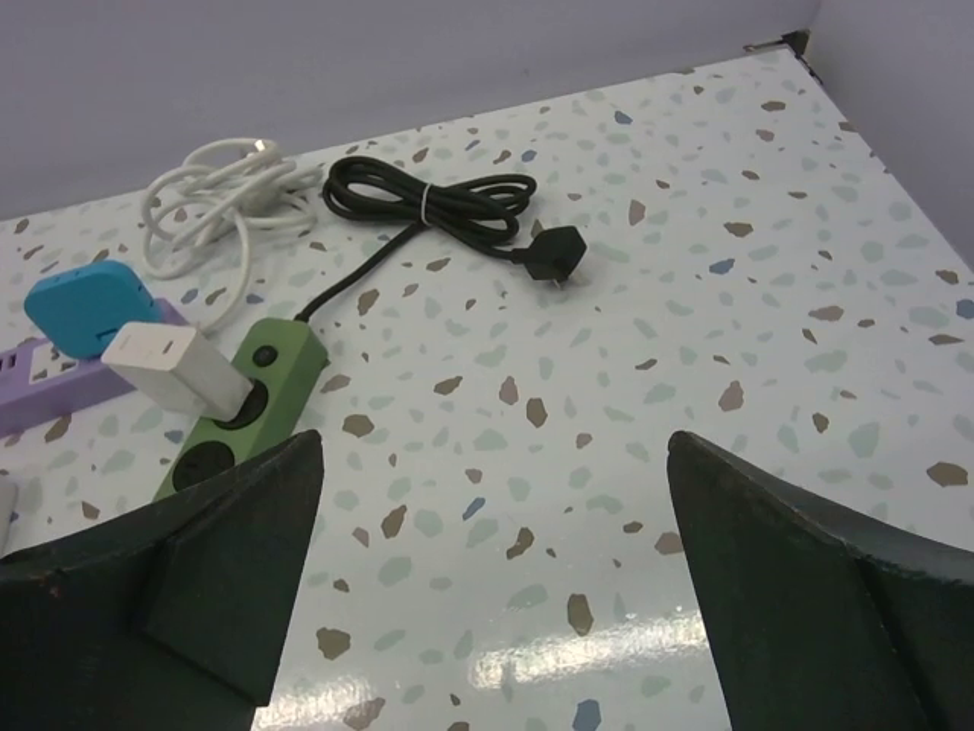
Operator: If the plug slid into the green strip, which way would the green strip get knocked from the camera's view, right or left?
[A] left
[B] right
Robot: A
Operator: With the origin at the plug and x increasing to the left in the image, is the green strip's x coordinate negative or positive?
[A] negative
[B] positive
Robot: B
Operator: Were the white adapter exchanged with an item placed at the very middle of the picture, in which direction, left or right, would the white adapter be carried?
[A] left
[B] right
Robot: B
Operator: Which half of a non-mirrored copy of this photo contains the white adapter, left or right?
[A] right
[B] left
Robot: B
